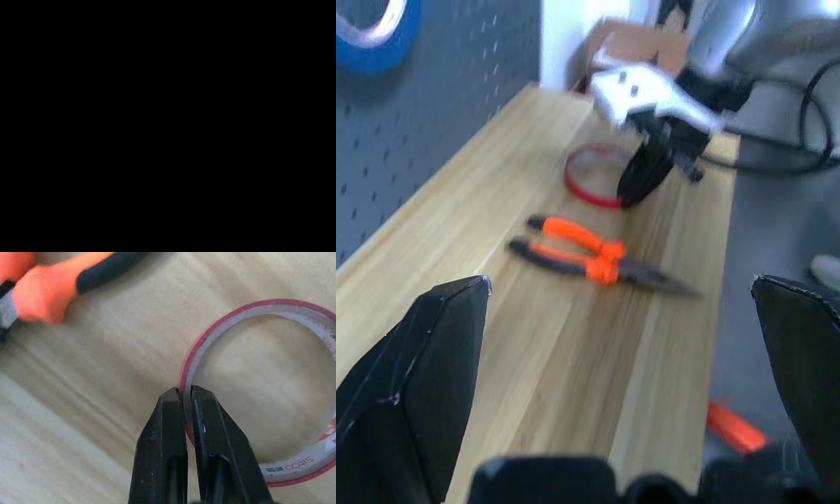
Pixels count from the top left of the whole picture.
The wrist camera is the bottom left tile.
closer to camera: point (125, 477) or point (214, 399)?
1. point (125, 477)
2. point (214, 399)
2
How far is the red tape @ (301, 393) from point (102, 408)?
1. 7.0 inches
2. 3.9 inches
2
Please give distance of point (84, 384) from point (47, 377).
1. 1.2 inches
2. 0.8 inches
2
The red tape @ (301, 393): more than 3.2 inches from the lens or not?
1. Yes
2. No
1
